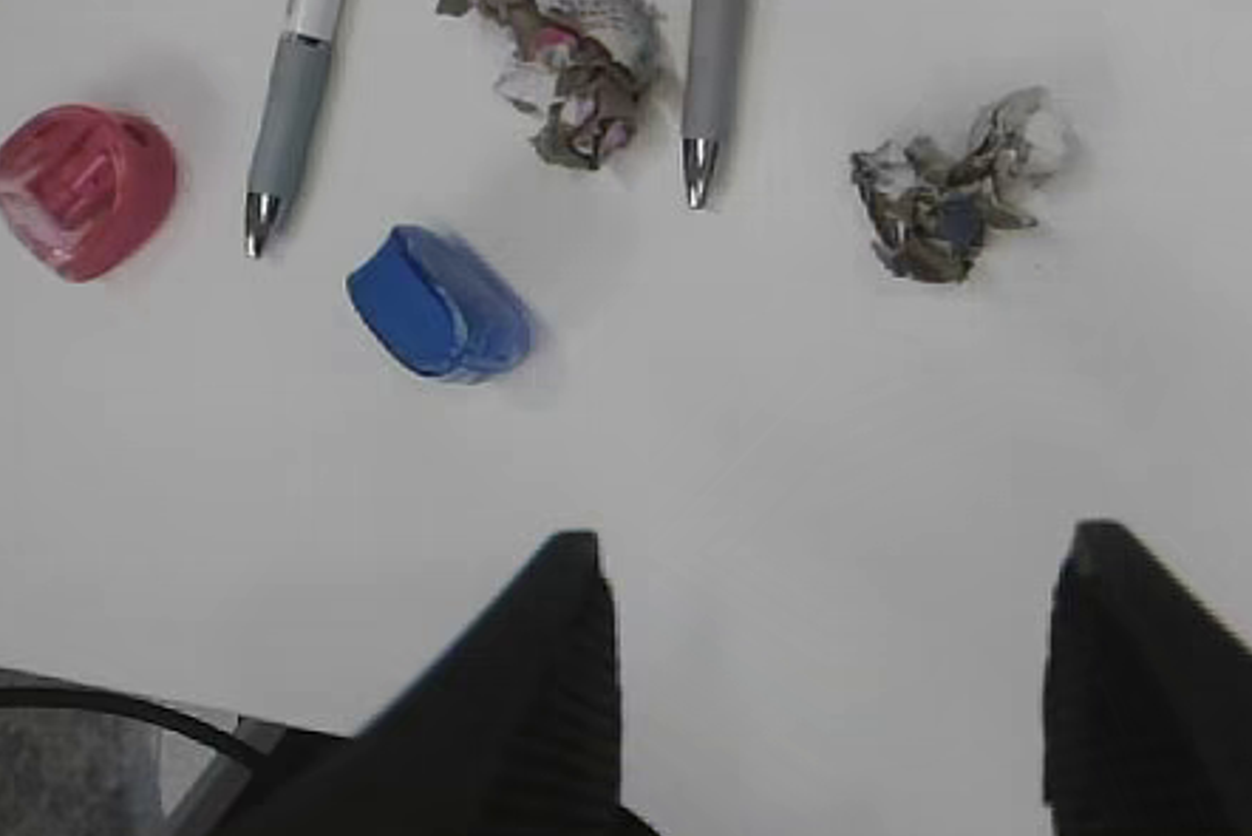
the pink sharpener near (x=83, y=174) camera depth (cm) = 34.4
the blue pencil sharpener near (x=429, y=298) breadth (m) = 0.039
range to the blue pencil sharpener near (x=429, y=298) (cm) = 30.7
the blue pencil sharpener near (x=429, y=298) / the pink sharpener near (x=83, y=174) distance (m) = 0.106
